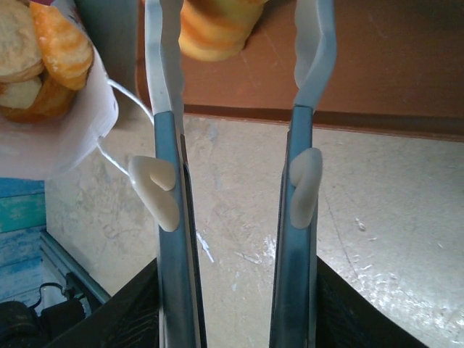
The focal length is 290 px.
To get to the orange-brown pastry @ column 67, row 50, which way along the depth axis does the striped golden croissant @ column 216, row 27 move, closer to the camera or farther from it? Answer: Farther
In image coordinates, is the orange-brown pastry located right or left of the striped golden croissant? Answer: Left
